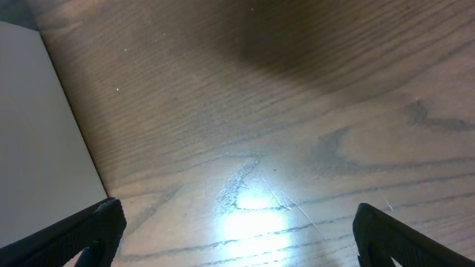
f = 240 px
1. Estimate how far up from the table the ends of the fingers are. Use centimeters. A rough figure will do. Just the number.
12
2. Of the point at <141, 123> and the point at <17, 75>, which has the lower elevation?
point at <141, 123>
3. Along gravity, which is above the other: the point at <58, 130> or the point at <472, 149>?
point at <58, 130>
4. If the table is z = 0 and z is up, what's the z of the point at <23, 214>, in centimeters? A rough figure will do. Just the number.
8
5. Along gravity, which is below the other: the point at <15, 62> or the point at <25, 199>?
point at <15, 62>
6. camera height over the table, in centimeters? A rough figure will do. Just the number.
21
